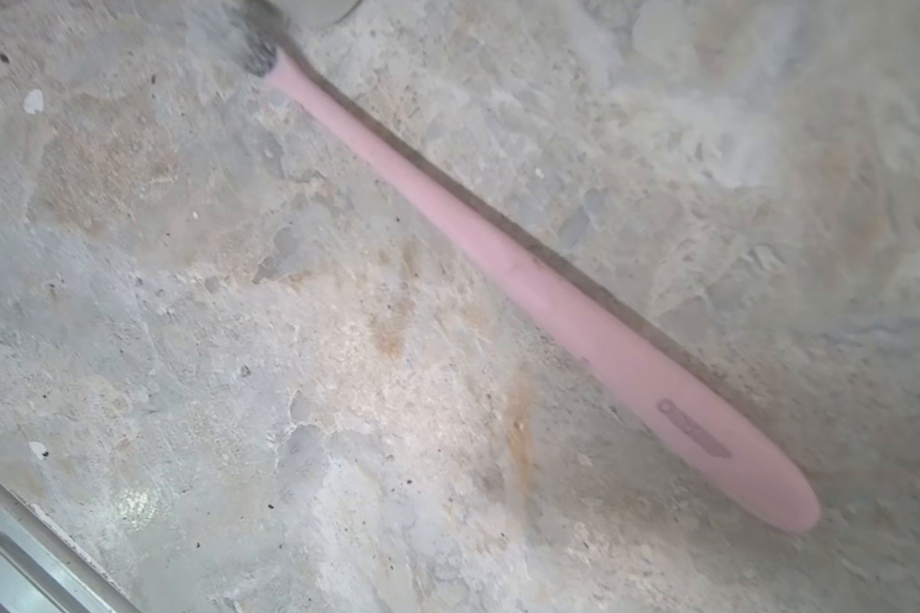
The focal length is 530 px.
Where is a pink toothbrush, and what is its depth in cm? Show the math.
Position in the image: (712, 437)
Edge pixels: (267, 69), (815, 522)
Apparent size = sqrt((815 - 267)**2 + (522 - 69)**2) = 711 px
Physical size ~ 17.6 cm
Depth = focal length * physical size / apparent size = 530 * 17.6 / 711 = 13.1 cm
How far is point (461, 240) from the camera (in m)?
0.137
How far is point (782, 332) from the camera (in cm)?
11.9
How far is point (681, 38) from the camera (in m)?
0.115
